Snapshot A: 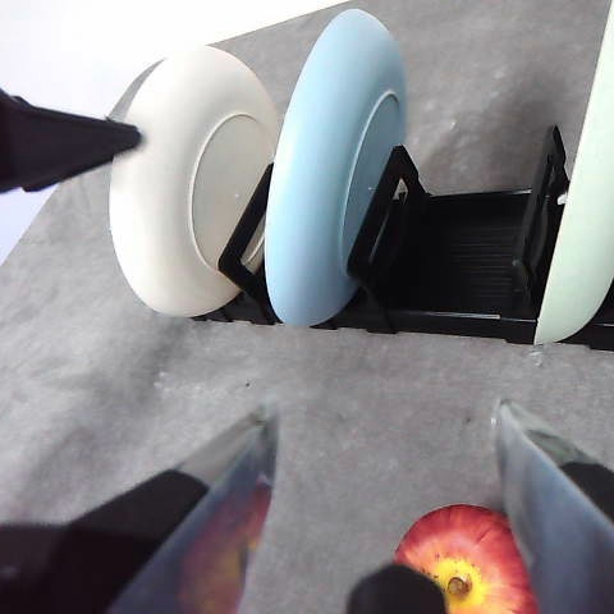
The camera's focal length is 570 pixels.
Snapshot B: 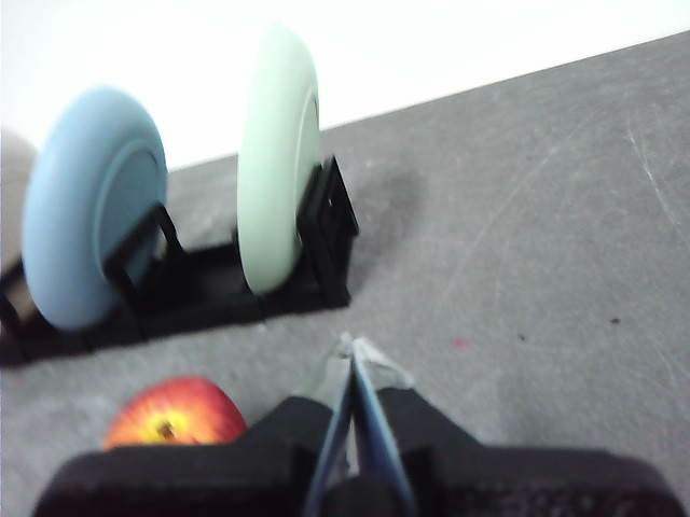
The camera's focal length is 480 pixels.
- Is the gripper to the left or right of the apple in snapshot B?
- right
